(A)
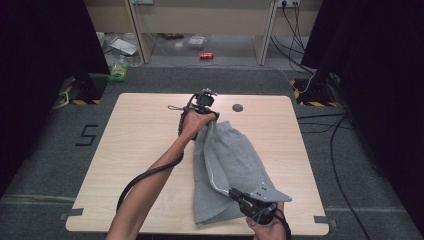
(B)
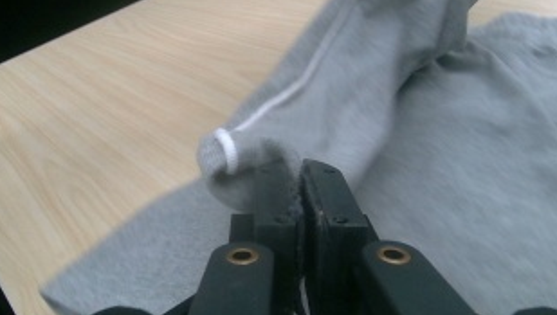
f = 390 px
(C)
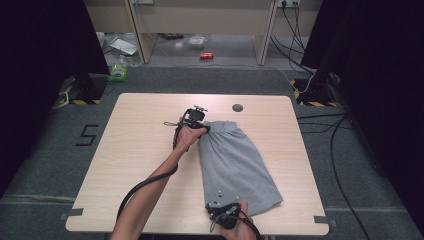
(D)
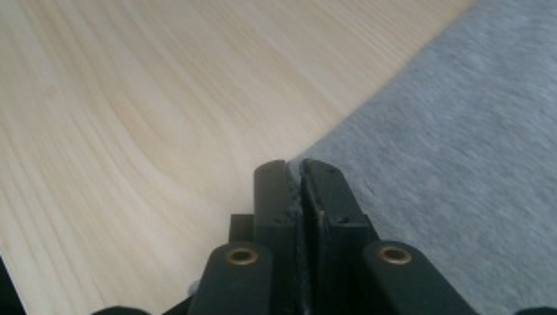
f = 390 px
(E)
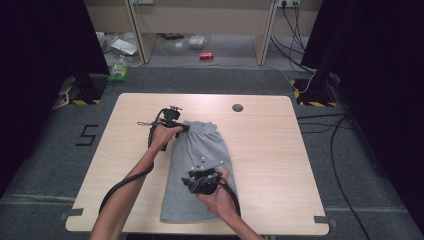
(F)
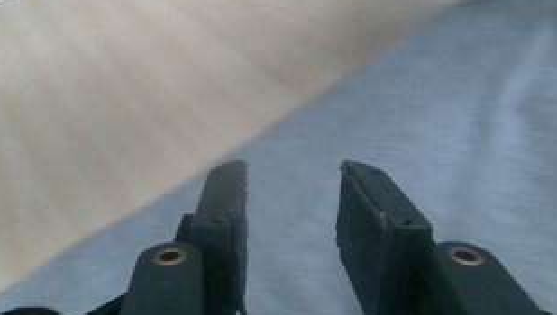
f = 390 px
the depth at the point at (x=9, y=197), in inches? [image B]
10.6
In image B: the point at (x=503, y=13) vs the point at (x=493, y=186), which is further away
point at (x=503, y=13)
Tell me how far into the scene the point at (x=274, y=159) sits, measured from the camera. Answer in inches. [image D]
5.0
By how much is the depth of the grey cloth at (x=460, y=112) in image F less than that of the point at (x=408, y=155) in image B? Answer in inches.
2.1
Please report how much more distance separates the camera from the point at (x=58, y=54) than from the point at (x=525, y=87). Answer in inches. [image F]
2.4
